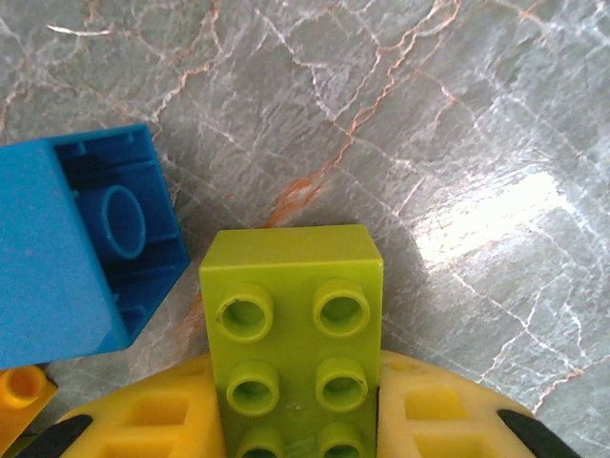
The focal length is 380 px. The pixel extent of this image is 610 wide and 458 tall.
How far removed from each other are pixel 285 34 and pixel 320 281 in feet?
0.151

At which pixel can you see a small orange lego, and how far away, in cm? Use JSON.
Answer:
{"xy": [19, 386], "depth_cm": 9.0}

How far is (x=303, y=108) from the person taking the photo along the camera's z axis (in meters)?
0.074

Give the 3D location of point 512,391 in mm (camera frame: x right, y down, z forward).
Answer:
(54, 41, 95)

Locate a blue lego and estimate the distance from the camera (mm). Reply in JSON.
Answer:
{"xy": [87, 248], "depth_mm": 53}

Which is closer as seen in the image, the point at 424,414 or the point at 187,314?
the point at 424,414

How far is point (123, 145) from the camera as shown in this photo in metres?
0.067

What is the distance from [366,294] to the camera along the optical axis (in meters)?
0.065

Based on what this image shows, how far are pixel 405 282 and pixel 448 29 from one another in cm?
5.2

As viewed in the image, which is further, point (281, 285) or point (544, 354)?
point (544, 354)

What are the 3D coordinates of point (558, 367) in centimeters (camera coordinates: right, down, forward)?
(6.4, 3.4, 9.3)

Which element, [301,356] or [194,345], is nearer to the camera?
[301,356]

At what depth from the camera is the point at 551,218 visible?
0.081 m

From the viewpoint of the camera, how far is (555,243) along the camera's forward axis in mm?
82

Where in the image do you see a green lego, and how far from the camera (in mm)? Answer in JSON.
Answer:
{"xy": [291, 287], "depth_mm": 64}

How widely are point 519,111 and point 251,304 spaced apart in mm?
64

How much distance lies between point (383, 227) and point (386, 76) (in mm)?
31

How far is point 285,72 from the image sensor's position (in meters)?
0.072

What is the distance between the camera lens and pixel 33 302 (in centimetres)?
5.5

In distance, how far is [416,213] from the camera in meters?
0.081
